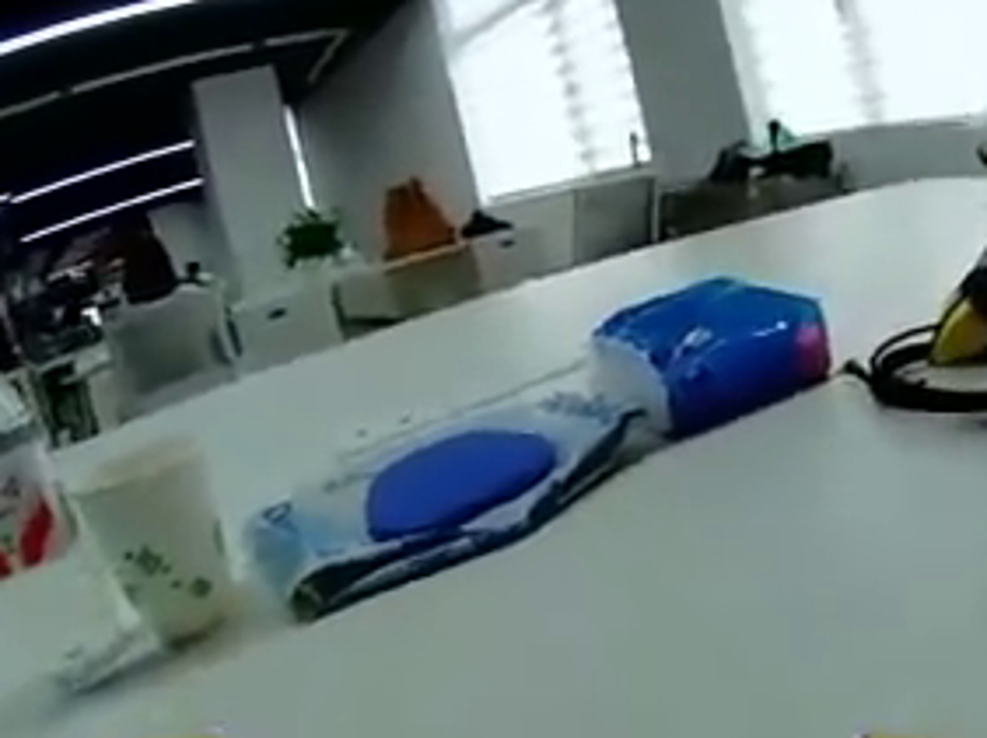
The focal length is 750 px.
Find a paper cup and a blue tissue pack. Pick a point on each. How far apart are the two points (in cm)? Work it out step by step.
Paper cup: at (145, 512), depth ≈ 29.4 cm
Blue tissue pack: at (722, 348), depth ≈ 44.2 cm
Gap across the image ≈ 29.6 cm
Depth gap = 44.2 - 29.4 = 14.8 cm
Distance = √(gap across the image² + depth gap²) = √(29.6² + 14.8²) = 33.1 cm
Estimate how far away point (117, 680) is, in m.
0.290
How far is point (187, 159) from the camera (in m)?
5.121
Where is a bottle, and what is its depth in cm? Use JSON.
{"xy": [12, 515], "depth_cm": 25.3}
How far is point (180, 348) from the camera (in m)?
2.498
